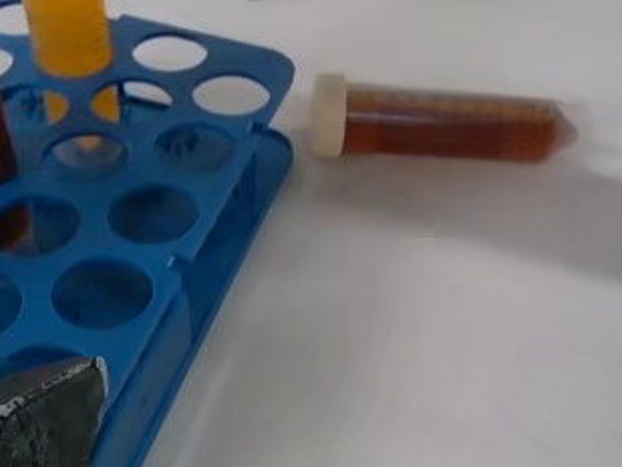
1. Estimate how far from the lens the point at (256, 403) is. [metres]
I'd estimate 0.25 metres.
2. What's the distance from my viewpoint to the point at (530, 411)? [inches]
It's roughly 10 inches from the lens.
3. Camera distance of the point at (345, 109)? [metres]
Roughly 0.32 metres from the viewpoint.
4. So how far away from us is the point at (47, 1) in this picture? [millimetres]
It's 280 millimetres away.
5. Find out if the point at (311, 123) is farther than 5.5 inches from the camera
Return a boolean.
true
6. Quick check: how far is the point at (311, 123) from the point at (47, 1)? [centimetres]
Around 11 centimetres, point to point.
